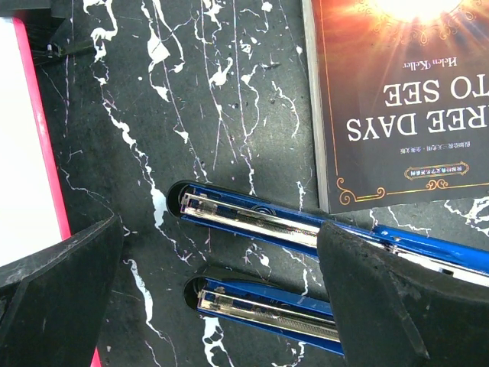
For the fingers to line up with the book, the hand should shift 5.1 inches right.
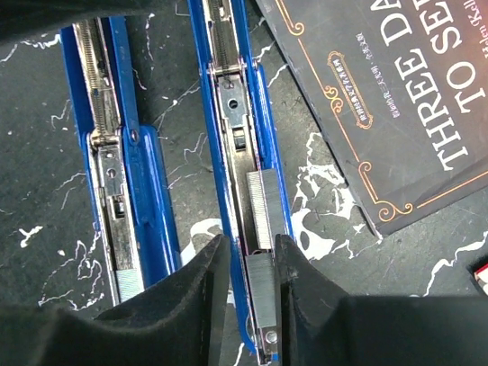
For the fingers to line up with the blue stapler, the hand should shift 2.4 inches left.
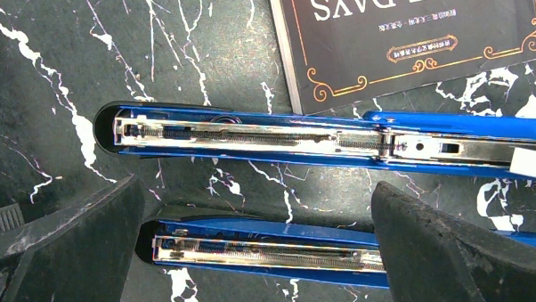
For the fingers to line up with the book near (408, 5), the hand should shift 3.1 inches right.
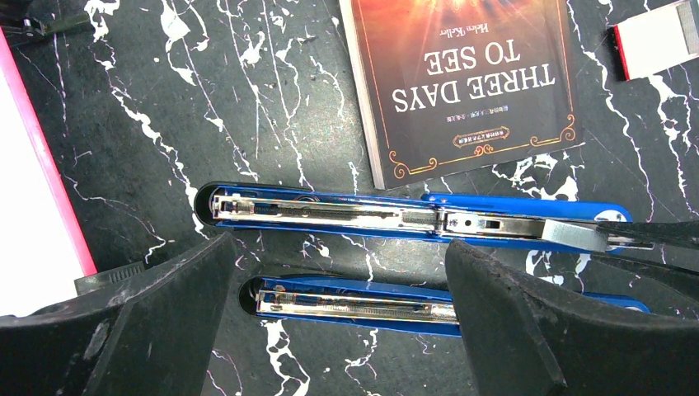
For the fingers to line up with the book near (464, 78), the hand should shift 3.1 inches right.
